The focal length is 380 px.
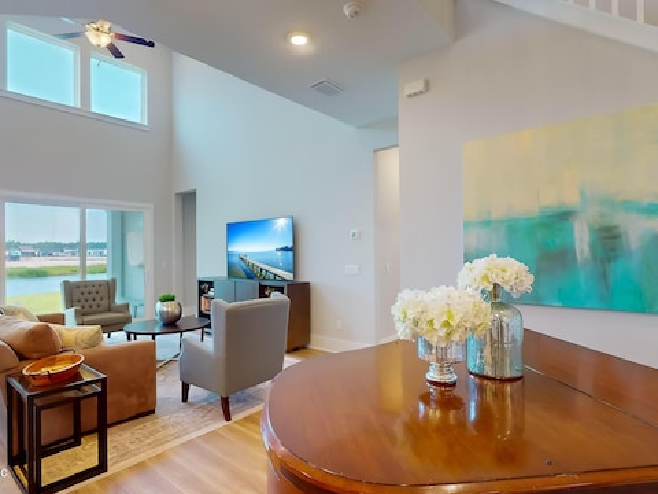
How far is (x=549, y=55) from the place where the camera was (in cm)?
239

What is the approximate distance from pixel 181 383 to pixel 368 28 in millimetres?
3197

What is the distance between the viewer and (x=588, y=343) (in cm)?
227

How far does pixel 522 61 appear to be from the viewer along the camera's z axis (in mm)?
2487

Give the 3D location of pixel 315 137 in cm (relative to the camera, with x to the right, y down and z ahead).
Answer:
(-18, -143, 497)

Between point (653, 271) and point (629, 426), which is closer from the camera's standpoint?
point (629, 426)

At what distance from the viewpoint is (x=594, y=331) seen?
2.25 meters

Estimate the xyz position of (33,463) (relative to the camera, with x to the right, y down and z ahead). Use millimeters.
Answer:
(-1559, 1136, 1947)

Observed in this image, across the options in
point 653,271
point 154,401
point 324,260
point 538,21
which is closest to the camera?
point 653,271

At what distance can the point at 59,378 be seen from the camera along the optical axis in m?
2.14

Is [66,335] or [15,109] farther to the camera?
[15,109]

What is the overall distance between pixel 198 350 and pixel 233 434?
69 centimetres

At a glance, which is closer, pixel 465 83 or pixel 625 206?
pixel 625 206

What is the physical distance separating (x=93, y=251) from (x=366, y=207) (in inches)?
195

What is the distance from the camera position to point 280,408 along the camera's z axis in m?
1.04

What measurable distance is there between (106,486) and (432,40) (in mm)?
3477

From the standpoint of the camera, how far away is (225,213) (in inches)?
246

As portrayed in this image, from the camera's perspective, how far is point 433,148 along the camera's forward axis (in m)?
2.90

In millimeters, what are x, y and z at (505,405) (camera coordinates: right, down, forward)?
(485, 438, 1063)

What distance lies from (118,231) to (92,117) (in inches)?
78.3

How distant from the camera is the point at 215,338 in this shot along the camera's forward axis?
9.28ft

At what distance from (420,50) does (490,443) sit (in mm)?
2751

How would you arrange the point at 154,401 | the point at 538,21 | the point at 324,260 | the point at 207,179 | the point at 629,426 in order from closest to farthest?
the point at 629,426
the point at 538,21
the point at 154,401
the point at 324,260
the point at 207,179
